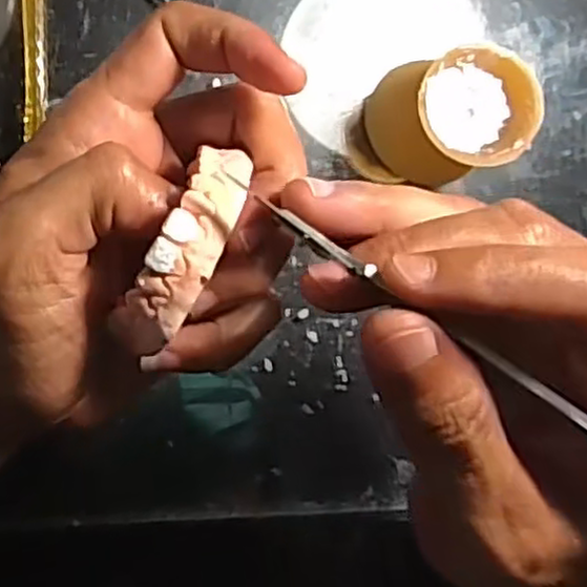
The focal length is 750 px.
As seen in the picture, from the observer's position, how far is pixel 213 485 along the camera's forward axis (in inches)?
12.38

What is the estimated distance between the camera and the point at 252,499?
319 mm

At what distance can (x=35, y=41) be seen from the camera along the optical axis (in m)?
0.270

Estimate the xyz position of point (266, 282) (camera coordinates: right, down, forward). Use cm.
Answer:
(-0.9, -0.4, 21.1)

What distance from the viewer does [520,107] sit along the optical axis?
0.288m

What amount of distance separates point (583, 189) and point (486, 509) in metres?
0.188

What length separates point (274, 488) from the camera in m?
0.319

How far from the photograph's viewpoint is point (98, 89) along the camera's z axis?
19.6cm

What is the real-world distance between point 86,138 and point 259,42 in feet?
0.175

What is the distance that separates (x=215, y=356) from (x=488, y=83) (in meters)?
0.151

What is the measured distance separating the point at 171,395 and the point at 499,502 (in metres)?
0.145

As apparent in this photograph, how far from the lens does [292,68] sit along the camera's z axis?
0.189 meters

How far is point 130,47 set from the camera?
198mm

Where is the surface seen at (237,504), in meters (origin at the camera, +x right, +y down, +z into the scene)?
(-0.025, 0.080, 0.318)

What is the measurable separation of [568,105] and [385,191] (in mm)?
171

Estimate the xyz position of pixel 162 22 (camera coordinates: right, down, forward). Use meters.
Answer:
(-0.036, -0.075, 0.197)

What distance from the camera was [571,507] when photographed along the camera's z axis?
206mm

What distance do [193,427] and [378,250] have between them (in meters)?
0.148
